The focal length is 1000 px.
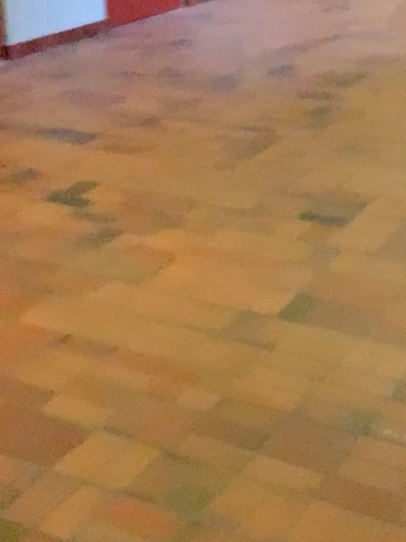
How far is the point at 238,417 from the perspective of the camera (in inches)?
104

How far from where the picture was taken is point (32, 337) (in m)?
3.07

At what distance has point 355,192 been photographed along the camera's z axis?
14.0 ft

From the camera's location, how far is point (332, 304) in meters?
3.27

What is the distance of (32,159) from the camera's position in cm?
469

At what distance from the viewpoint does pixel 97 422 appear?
8.65ft

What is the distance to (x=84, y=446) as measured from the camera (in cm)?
254

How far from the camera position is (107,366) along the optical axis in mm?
2910

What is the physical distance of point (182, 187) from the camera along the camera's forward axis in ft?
14.2
